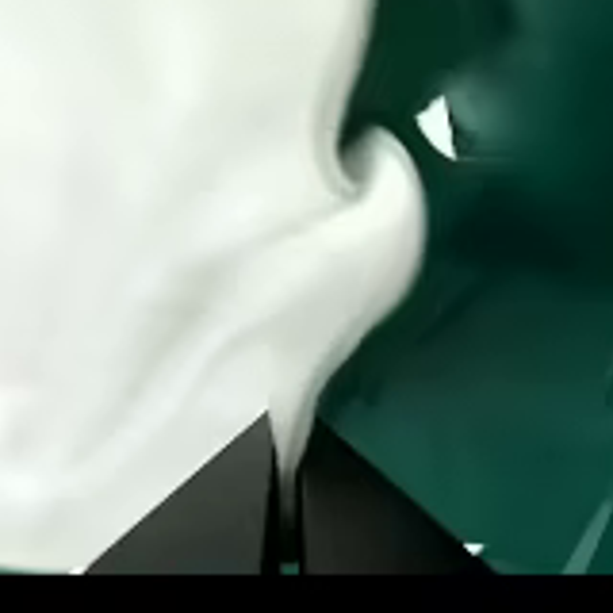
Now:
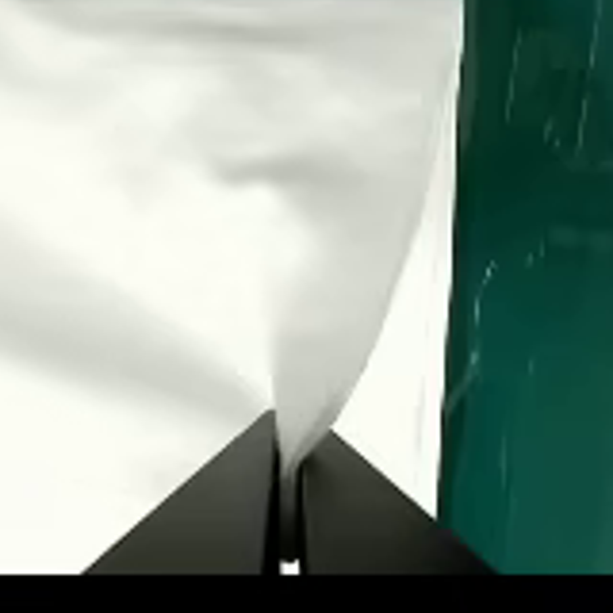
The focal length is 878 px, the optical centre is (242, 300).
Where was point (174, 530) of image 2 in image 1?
on the gripper
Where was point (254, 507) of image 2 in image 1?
on the gripper
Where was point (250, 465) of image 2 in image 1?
on the gripper
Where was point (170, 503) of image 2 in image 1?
on the gripper
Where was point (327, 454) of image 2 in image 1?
on the gripper
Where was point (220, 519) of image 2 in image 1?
on the gripper
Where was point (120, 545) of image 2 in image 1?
on the gripper
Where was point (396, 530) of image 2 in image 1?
on the gripper
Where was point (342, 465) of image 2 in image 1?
on the gripper
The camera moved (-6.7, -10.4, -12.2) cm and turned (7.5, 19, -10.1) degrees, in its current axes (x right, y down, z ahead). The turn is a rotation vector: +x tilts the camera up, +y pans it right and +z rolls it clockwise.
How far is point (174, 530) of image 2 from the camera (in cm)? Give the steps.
In image 1: it moves with the camera, so can't triangulate
Estimated depth ≈ 11.6 cm
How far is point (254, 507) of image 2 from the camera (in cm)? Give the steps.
In image 1: it moves with the camera, so can't triangulate
Estimated depth ≈ 12.4 cm
